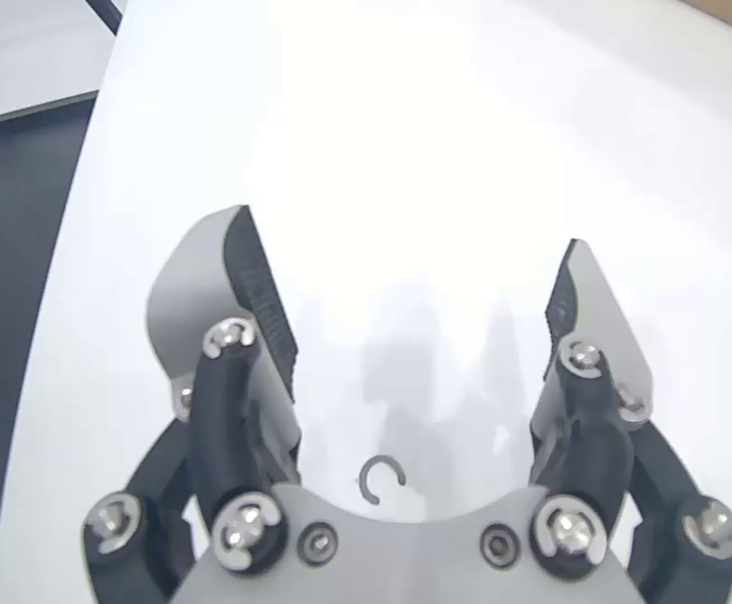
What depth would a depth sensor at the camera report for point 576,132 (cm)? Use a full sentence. From the lens, point 576,132 is about 21.2 centimeters away.
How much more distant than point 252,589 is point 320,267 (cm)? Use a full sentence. Point 320,267 is farther from the camera than point 252,589 by 16.1 centimeters.
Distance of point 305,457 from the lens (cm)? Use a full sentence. Relative to the camera, point 305,457 sits at a depth of 19.5 centimeters.
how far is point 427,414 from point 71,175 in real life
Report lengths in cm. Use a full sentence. In the real scene, point 71,175 and point 427,414 are separated by 66.9 centimeters, point to point.
